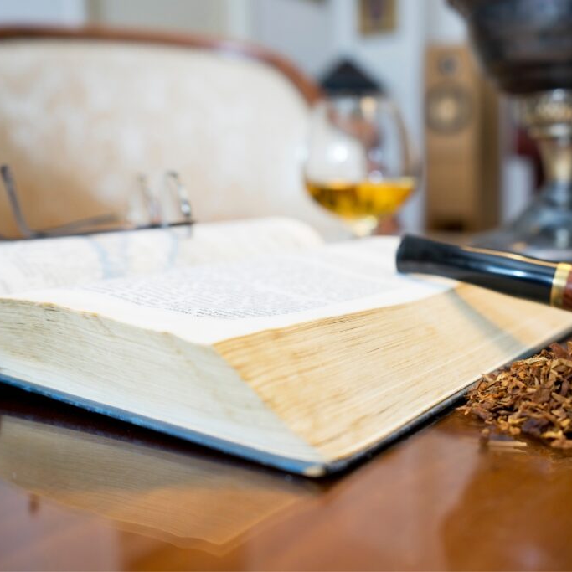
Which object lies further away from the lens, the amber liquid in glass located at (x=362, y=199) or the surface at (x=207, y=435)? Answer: the amber liquid in glass located at (x=362, y=199)
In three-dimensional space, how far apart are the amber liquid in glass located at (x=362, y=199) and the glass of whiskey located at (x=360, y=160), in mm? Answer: 47 mm
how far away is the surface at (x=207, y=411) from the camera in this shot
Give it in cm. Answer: 33.9 cm
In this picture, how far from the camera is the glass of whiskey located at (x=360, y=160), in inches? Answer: 27.3 in
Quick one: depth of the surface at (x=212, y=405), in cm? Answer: 33.7 cm
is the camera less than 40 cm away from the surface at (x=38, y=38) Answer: no
